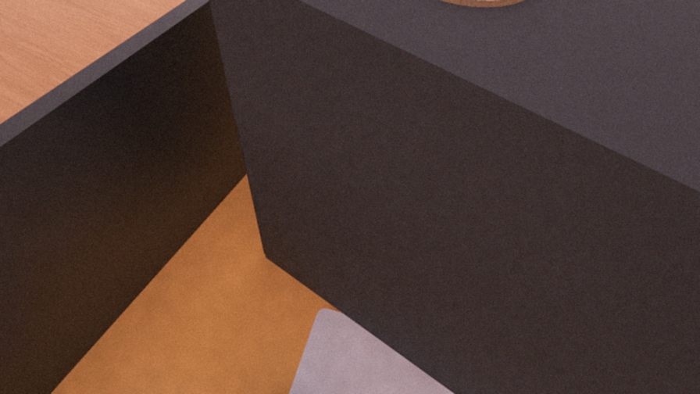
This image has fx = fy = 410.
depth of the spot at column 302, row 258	50.8 cm
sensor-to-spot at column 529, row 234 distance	24.9 cm
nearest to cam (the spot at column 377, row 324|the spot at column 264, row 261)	the spot at column 377, row 324
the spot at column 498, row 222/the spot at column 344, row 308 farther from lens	the spot at column 344, row 308
